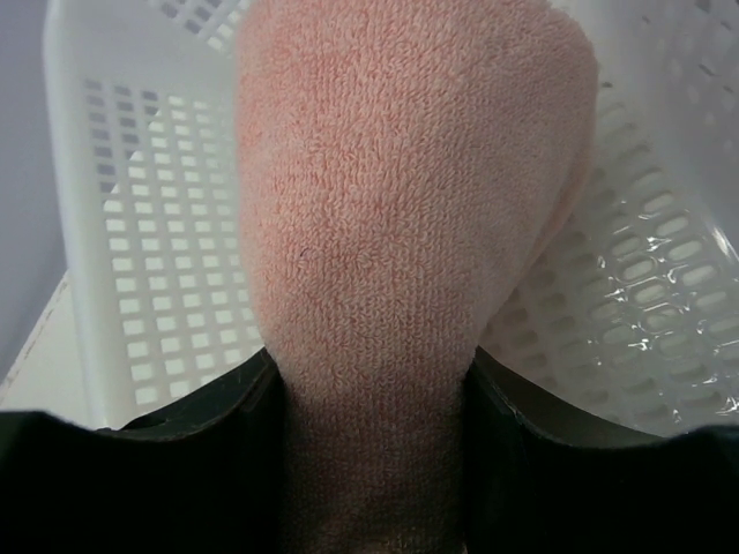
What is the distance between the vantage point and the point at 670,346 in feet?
0.51

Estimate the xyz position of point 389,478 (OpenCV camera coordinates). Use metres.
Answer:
(0.002, 0.044, 0.103)

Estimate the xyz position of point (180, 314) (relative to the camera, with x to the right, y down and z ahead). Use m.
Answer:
(-0.092, 0.014, 0.211)

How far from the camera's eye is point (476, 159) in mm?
92

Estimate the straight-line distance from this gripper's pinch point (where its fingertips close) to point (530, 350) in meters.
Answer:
0.07

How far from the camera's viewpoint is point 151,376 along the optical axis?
19.2 cm

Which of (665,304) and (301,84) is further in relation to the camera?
(665,304)

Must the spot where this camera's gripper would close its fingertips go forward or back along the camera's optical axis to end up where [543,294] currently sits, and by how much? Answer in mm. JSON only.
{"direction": "forward", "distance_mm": 31}

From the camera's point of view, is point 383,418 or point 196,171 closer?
point 383,418

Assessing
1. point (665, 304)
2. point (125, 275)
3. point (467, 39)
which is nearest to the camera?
point (467, 39)

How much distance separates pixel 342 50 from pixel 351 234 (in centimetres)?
3.8

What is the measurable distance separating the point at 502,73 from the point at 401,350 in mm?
60

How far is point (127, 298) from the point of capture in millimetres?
198

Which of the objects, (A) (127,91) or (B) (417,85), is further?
(A) (127,91)

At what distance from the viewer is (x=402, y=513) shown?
0.344 feet

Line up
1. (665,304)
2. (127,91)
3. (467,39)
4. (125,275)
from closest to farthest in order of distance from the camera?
(467,39) → (665,304) → (125,275) → (127,91)

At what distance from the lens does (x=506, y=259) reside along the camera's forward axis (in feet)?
0.34

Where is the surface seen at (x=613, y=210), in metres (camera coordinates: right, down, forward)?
(0.087, -0.027, 0.167)

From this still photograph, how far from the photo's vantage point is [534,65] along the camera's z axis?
0.09 metres

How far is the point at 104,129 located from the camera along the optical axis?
220 mm

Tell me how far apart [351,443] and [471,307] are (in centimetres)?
4.0

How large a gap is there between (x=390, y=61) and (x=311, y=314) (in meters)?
0.05

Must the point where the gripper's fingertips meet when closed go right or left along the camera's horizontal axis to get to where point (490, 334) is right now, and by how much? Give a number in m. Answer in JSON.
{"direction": "right", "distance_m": 0.049}

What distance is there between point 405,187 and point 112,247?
16.6 centimetres

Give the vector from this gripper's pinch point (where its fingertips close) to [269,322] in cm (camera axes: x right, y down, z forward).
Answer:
(-2.4, -0.9, -4.5)

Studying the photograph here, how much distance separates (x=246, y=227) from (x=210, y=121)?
0.18 meters

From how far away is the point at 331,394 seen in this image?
0.328 ft
